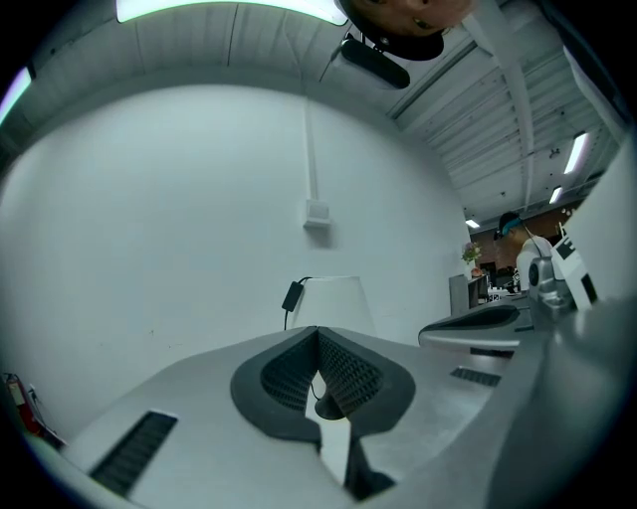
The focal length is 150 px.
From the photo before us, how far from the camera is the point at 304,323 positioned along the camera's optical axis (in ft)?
0.895

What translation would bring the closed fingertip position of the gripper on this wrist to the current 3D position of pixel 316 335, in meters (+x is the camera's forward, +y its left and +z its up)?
(-0.013, 0.009, -0.005)

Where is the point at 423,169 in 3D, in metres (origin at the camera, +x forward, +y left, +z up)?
(1.015, -0.886, 0.696)

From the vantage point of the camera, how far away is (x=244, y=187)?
17.43 inches

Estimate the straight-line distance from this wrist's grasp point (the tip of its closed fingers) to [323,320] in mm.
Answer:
172

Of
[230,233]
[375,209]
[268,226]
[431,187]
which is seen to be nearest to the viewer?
[230,233]

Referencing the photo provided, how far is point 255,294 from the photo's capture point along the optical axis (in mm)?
397

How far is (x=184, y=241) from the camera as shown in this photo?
34.6cm

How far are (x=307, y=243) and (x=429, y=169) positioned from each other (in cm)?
140.5

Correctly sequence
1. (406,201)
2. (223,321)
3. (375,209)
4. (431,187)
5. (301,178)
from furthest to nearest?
(431,187), (406,201), (375,209), (301,178), (223,321)

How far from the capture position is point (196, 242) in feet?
1.181

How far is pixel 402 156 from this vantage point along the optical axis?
90.4cm

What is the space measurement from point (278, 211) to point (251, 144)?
0.310 metres

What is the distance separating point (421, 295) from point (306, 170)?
0.810 m

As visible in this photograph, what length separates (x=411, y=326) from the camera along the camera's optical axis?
1.994 ft

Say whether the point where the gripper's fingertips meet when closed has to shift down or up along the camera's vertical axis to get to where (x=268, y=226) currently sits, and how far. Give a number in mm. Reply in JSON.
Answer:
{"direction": "up", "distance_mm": 134}

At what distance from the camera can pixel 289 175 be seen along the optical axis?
51.4cm

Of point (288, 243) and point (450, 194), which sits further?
point (450, 194)

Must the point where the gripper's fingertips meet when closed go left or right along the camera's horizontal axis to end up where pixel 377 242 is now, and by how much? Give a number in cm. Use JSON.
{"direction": "right", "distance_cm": 24.7}

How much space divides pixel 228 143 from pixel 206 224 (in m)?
0.335

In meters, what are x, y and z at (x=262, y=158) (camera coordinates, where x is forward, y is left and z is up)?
(0.486, 0.205, 0.348)

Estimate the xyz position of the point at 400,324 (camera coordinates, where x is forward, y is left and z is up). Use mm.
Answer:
(581, -368, -323)

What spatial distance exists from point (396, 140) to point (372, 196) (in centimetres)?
77.1

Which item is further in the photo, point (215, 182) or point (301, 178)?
point (301, 178)

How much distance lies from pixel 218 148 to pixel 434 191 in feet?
4.738

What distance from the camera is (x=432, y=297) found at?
714 millimetres

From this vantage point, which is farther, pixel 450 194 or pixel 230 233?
pixel 450 194
